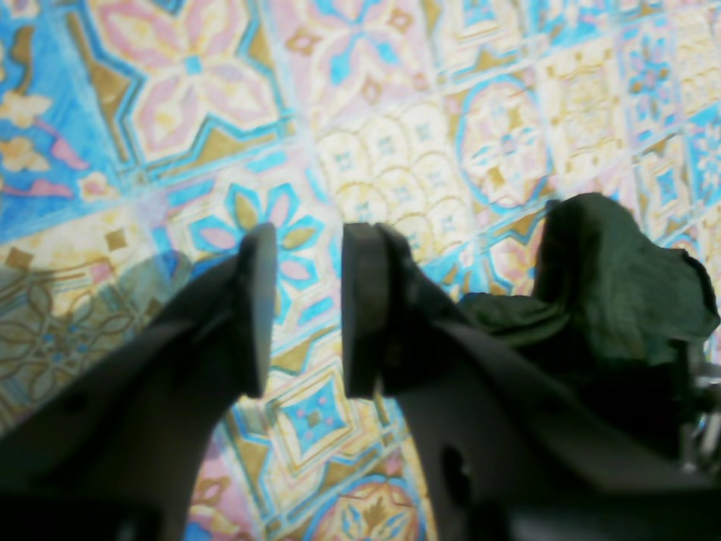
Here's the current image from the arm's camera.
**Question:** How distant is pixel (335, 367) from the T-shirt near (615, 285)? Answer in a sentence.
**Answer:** The estimated distance from pixel (335, 367) to the T-shirt near (615, 285) is 21.0 cm.

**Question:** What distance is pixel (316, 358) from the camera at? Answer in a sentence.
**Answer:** The distance from the camera to pixel (316, 358) comes out to 21.2 cm.

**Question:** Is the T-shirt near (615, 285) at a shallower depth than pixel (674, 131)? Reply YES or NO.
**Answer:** YES

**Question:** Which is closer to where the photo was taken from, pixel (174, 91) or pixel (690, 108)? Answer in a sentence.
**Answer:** Checking pixel (174, 91) against pixel (690, 108), the one with less depth is pixel (174, 91).

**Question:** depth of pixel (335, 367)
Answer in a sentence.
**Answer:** The picture puts pixel (335, 367) at a depth of 21.8 cm.

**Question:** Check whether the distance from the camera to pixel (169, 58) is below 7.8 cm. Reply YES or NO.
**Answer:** NO

